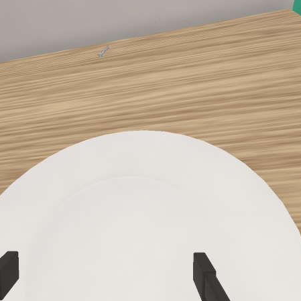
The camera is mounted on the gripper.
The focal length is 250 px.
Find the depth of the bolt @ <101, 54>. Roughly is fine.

51cm

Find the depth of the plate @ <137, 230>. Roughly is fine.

21cm

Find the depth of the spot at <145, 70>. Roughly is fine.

44cm

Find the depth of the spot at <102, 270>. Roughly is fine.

19cm

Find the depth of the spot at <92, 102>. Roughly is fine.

39cm

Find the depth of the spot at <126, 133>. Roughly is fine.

29cm

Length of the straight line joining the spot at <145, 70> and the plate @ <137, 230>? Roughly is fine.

31cm

